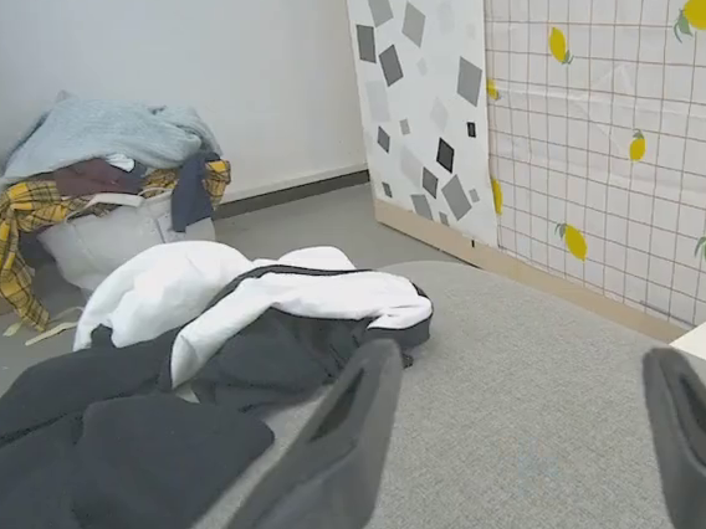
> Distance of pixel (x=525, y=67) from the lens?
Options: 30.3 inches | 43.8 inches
43.8 inches
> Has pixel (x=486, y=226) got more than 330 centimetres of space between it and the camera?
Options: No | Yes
No
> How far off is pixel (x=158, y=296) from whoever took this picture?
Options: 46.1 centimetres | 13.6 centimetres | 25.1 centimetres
46.1 centimetres
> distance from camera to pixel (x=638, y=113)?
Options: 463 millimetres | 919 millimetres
919 millimetres
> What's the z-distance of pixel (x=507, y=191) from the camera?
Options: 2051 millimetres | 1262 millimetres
1262 millimetres
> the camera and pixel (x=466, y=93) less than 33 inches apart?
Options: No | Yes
No
